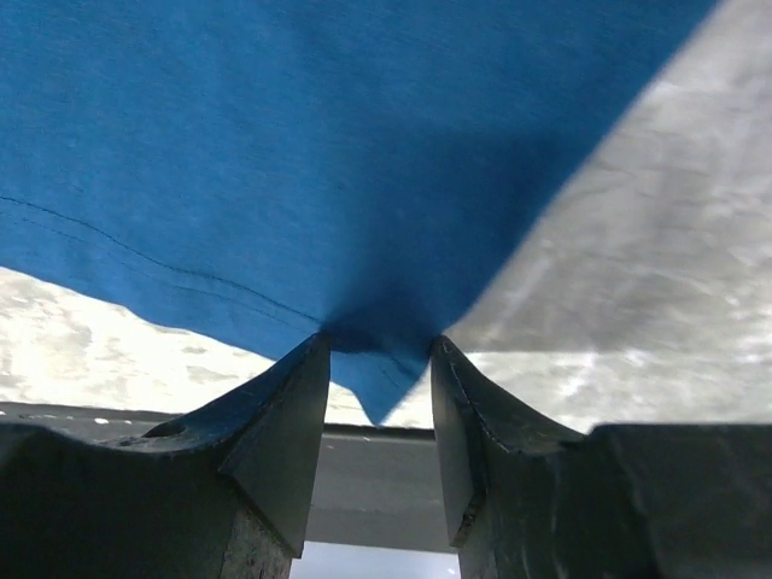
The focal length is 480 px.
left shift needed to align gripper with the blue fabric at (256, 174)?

Yes.

